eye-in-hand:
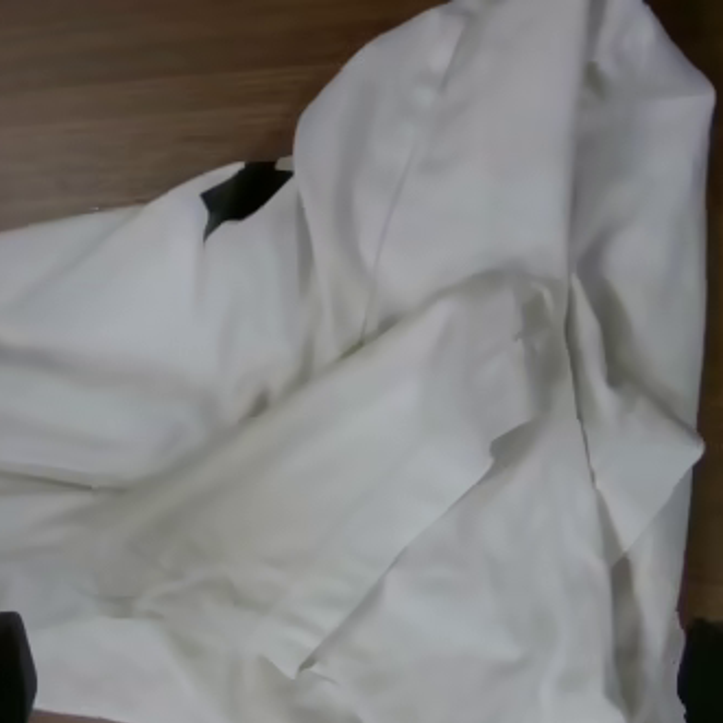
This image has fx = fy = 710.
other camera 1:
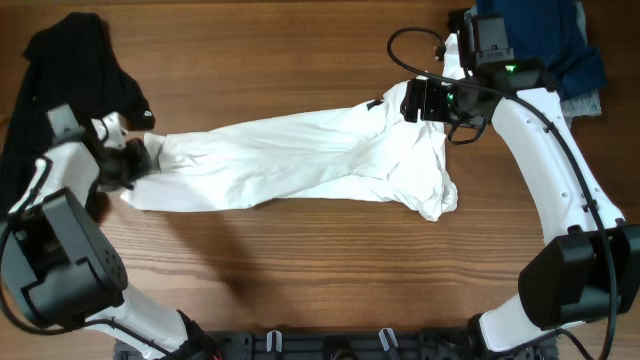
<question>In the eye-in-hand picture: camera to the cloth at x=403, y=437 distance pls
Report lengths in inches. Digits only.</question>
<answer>9.2</answer>
